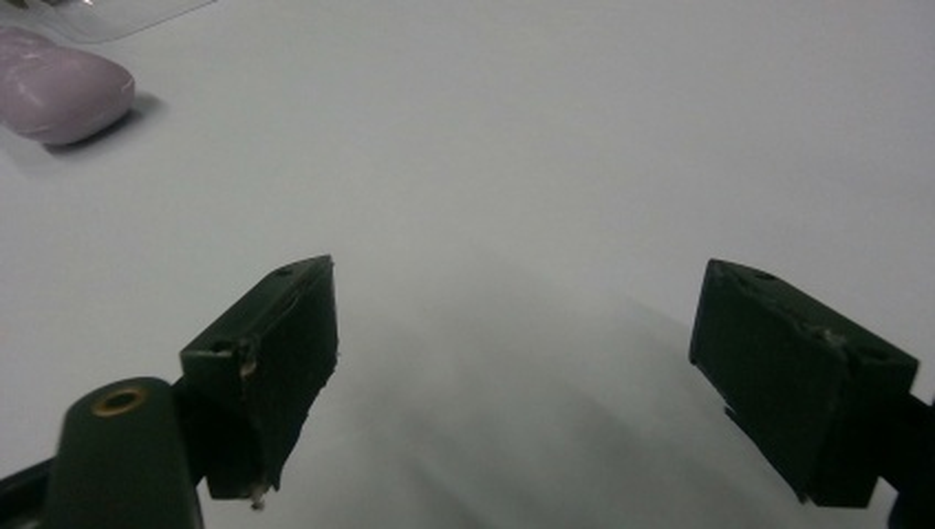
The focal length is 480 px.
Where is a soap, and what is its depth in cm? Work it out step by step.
Position in the image: (60, 93)
Edges: (38, 142), (72, 49)
Span in the image = √((72 − 38)² + (142 − 49)²) = 99 px
Actual span ≈ 4.3 cm
Depth = focal length × actual span ÷ span in the image = 480 × 4.3 ÷ 99 = 20.8 cm
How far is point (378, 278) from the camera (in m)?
0.161
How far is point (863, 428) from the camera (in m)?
0.064
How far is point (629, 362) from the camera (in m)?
0.137
